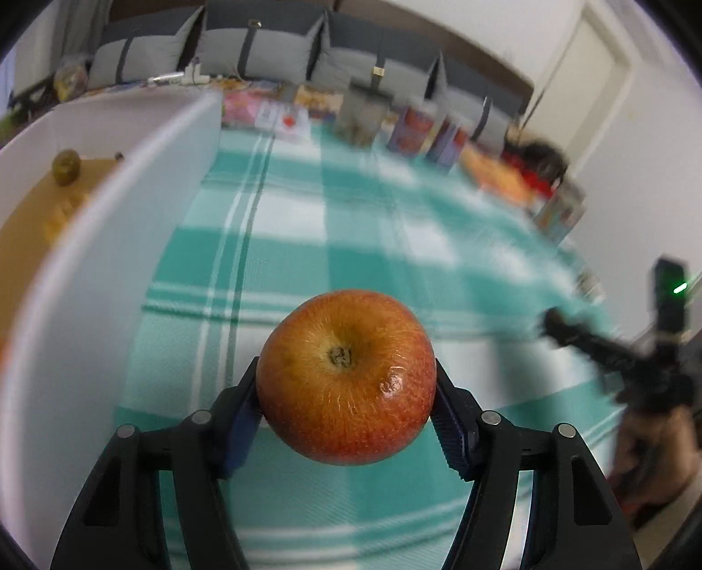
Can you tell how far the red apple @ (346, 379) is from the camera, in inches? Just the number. 3.0
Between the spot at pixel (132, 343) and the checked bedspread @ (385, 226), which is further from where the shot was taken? checked bedspread @ (385, 226)
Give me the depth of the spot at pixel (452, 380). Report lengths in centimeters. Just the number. 22.1
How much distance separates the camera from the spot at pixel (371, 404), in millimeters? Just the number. 73
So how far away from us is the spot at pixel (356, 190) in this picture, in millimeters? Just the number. 360
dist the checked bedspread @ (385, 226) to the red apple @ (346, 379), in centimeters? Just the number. 27.0
